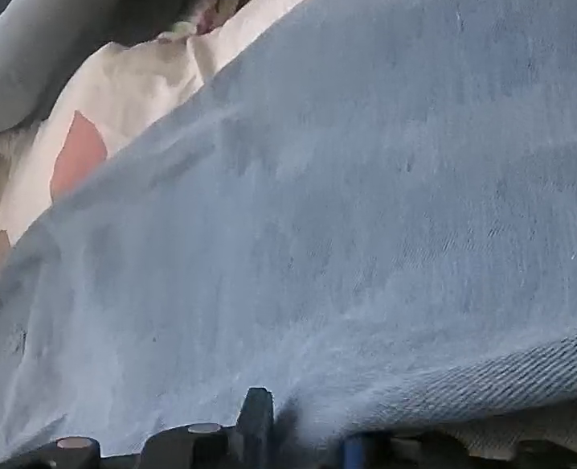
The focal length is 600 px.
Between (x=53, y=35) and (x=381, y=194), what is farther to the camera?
(x=53, y=35)

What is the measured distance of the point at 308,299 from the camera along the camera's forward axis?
0.22m

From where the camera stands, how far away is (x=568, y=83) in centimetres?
17.0

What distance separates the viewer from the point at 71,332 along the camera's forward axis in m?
0.38

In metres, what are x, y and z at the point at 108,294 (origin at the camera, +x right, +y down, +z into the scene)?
(-0.110, 0.036, 0.354)

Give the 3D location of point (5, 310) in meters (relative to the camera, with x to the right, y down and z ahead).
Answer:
(-0.244, 0.063, 0.472)

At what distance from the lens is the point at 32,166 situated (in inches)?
18.66

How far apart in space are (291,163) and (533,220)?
12.7 cm

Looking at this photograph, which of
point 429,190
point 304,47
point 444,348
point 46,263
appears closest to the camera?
point 444,348

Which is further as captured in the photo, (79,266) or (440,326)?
(79,266)

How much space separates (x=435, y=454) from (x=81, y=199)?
0.35m

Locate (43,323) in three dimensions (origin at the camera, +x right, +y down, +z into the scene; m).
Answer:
(-0.178, 0.063, 0.406)

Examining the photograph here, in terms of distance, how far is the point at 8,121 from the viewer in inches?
19.55

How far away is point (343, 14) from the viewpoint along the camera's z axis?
0.27m

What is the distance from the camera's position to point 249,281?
0.850 ft

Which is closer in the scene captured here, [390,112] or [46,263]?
[390,112]

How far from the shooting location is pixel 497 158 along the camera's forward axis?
18.3 centimetres

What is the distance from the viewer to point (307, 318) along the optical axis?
0.22 m

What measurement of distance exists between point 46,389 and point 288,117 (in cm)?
23.3

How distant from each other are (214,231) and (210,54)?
0.539 ft

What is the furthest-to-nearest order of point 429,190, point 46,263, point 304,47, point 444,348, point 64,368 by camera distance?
point 46,263 > point 64,368 > point 304,47 > point 429,190 > point 444,348

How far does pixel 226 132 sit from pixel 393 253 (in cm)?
14.4

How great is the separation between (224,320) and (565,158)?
15.7cm
